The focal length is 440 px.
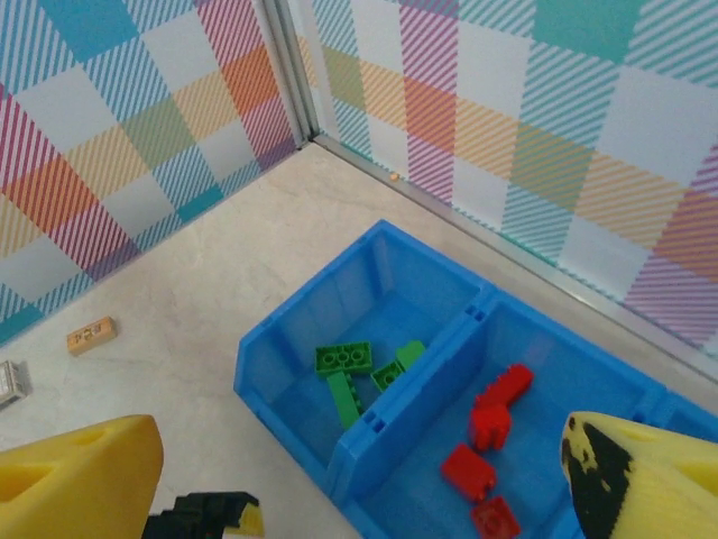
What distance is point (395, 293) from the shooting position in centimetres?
56.1

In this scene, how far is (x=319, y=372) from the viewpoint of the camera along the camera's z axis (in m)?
0.490

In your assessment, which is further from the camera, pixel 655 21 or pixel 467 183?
pixel 467 183

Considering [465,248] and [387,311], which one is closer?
[387,311]

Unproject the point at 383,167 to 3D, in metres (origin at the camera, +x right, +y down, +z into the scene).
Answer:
(0.049, -0.174, 0.744)

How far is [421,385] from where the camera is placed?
0.370 meters

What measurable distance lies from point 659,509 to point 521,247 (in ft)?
1.869

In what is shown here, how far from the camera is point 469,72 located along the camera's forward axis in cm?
49.3

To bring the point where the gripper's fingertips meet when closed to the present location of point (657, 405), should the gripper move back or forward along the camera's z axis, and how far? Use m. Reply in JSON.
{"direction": "forward", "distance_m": 0.237}

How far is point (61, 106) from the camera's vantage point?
0.568 m

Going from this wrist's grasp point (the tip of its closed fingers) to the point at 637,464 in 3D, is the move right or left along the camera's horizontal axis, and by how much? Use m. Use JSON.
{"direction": "right", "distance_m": 0.044}

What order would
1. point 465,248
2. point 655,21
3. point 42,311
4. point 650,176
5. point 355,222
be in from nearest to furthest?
point 655,21, point 650,176, point 465,248, point 355,222, point 42,311

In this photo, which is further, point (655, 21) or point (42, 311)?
point (42, 311)

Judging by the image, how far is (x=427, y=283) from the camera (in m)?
0.488

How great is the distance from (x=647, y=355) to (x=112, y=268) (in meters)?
0.780

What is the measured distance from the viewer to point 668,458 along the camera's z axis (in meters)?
0.069

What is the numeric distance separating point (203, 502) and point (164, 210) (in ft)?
1.815

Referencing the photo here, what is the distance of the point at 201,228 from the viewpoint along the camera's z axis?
27.70 inches

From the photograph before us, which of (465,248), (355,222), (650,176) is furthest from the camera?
(355,222)

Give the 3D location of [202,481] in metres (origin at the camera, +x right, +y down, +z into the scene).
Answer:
(-0.159, 0.221, 0.461)

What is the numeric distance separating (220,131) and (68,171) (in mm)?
237

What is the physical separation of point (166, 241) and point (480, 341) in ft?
1.687

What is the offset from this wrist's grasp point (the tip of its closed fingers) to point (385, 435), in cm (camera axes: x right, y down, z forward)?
(2.5, 10.0, 27.0)

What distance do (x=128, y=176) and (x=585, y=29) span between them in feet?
2.060

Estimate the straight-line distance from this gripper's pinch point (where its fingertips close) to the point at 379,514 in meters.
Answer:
0.375

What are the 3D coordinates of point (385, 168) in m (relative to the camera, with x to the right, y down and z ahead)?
(0.053, -0.171, 0.740)

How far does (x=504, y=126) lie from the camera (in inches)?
19.74
